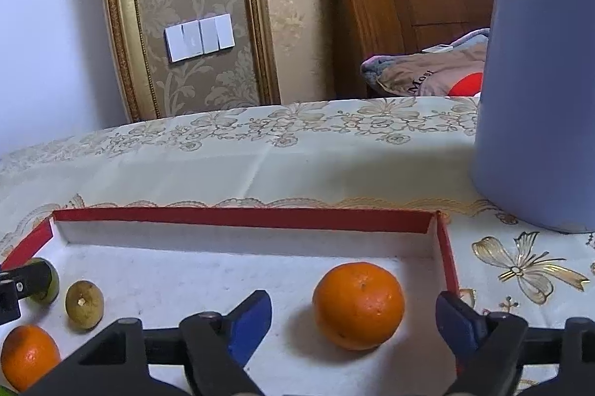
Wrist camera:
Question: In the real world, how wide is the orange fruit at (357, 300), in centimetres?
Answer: 4.2 centimetres

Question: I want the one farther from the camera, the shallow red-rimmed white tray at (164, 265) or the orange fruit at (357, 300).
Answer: The shallow red-rimmed white tray

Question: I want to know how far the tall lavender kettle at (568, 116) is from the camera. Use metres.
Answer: 0.209 metres

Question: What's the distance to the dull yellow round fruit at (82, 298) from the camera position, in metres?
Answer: 0.176 metres

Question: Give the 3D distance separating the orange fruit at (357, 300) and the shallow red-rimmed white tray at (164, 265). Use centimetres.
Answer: 15.1 centimetres

